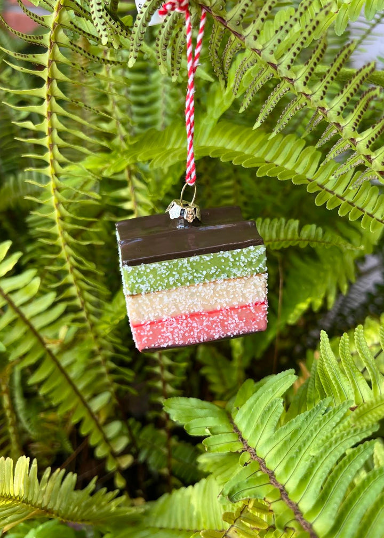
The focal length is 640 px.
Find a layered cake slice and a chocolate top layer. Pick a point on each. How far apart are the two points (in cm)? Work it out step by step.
Layered cake slice: at (192, 278), depth ≈ 23.6 cm
Chocolate top layer: at (184, 238), depth ≈ 23.3 cm
Offset in the image plane ≈ 1.5 cm
Depth offset = 23.6 − 23.3 = 0.3 cm
Straight-line distance = √(offset in the image plane² + depth offset²) = √(1.5² + 0.3²) = 1.5 cm
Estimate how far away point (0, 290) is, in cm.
28.2
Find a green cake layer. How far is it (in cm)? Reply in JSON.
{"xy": [193, 269], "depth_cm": 23.4}
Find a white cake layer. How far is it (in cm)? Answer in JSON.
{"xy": [196, 298], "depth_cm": 24.2}
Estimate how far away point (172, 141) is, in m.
0.28
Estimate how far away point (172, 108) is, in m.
0.33
